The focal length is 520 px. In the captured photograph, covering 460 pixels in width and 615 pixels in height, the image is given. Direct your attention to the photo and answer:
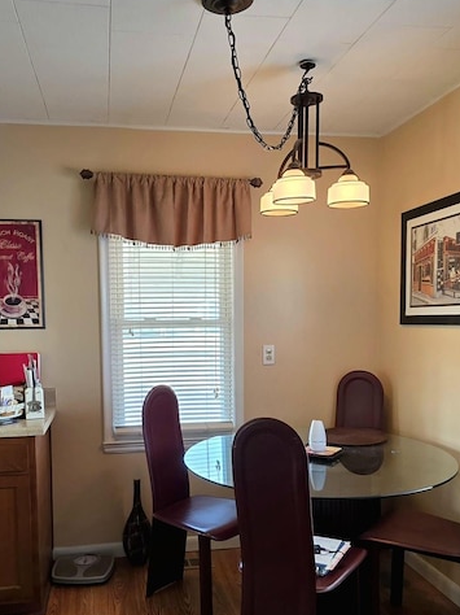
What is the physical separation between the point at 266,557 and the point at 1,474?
1367mm

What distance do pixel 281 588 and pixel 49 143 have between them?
2.67 metres

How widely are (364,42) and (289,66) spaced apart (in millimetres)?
339

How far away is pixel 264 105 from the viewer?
298 centimetres

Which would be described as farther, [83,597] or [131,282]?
[131,282]

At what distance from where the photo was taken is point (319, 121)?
10.9 feet

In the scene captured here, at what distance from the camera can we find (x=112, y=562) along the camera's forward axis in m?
2.90

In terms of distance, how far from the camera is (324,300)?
3.46 meters

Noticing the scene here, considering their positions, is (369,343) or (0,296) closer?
(0,296)

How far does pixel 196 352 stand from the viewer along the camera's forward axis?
130 inches

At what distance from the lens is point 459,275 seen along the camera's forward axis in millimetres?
2751

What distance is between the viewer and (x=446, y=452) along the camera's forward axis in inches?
106

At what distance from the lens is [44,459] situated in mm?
2687

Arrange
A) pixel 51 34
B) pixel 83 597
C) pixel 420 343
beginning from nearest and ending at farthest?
pixel 51 34 < pixel 83 597 < pixel 420 343

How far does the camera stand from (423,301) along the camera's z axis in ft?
9.99

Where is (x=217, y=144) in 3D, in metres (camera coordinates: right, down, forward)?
(-0.09, -0.97, 3.34)

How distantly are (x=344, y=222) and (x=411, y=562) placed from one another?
2.15 meters

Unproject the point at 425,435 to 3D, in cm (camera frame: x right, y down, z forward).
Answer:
(111, 74, 298)

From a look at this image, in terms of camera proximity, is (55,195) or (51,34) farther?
(55,195)

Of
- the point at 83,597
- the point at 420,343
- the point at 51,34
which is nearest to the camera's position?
the point at 51,34

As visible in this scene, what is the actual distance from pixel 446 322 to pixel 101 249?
1.97 meters

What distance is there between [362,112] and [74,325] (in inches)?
81.0

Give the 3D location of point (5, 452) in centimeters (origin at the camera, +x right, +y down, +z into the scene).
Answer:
(-108, 70, 236)
